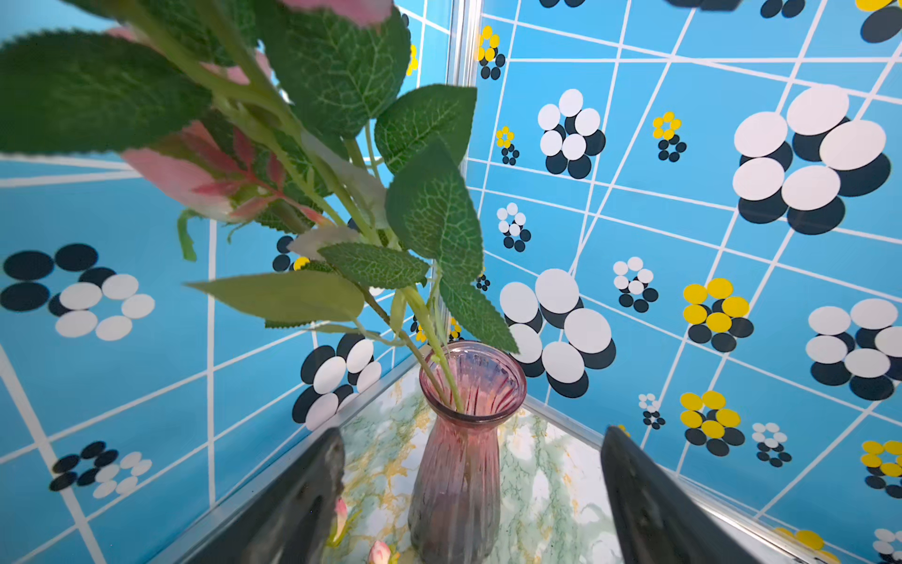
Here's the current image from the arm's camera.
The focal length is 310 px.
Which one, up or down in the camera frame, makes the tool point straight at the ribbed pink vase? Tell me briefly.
Down, in the camera frame.

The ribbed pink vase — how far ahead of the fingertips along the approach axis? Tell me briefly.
Approx. 11.8 cm.

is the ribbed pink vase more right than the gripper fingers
No.

